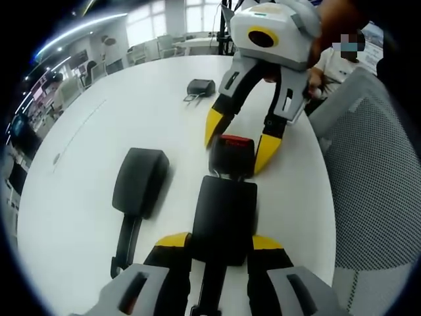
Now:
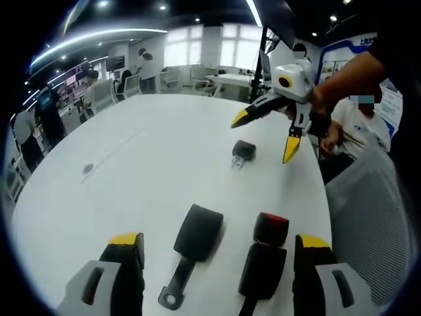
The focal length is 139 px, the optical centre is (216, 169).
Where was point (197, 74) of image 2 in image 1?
[165, 45]
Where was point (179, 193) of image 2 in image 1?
[127, 145]
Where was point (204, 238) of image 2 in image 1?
[139, 184]
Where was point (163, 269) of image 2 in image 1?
[111, 235]
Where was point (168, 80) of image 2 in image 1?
[136, 58]
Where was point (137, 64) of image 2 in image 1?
[101, 53]
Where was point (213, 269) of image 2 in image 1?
[161, 227]
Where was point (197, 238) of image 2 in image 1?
[132, 185]
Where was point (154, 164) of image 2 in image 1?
[108, 127]
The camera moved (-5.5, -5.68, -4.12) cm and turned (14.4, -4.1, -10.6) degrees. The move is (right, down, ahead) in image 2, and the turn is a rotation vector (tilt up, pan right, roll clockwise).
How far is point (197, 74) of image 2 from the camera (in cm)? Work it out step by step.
Match in image 1: (165, 45)
Lens distortion: too large to triangulate
Depth ≈ 267.6 cm
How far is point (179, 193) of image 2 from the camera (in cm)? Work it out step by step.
Match in image 1: (127, 145)
Lens distortion: too large to triangulate
Depth ≈ 24.0 cm
